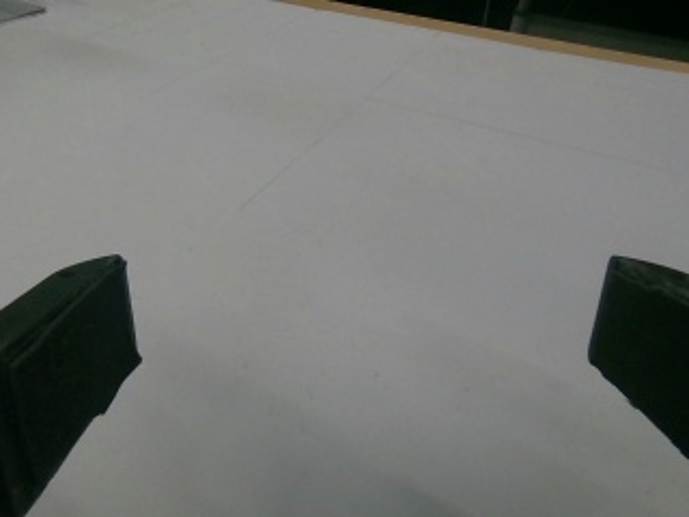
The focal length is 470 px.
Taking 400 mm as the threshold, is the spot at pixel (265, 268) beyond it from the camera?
no
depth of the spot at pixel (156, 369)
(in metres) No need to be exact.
Somewhere near 0.14 m.
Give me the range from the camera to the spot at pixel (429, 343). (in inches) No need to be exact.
Its depth is about 6 in.
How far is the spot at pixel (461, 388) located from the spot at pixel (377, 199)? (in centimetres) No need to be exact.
approx 10 cm
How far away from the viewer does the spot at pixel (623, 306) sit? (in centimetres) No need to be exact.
Around 8 cm.
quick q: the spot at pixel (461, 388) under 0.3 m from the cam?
yes
